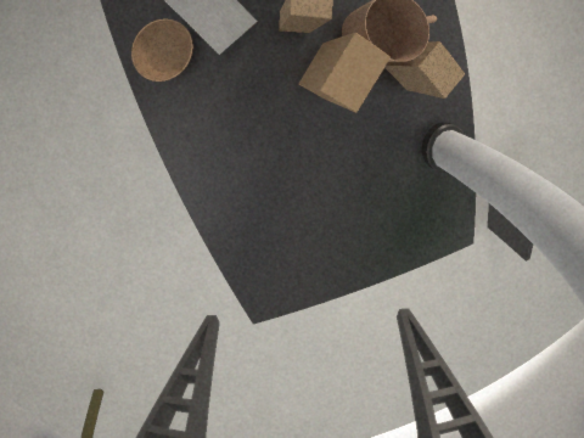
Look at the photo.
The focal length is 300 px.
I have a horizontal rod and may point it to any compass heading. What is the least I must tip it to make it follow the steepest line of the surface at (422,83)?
90 degrees

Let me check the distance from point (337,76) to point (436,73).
145 mm

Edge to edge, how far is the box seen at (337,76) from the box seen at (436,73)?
55 mm

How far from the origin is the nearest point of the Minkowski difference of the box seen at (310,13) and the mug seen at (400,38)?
46 mm

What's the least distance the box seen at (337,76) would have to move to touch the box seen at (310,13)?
25 mm

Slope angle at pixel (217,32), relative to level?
0 degrees

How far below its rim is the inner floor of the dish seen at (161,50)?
27 mm

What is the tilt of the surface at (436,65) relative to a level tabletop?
0 degrees

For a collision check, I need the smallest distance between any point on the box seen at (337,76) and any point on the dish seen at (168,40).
154 mm

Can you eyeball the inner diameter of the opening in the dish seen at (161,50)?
83 mm

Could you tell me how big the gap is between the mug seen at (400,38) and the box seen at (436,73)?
6 mm

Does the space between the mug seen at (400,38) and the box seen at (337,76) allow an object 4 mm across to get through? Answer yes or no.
Yes

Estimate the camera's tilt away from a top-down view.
29 degrees

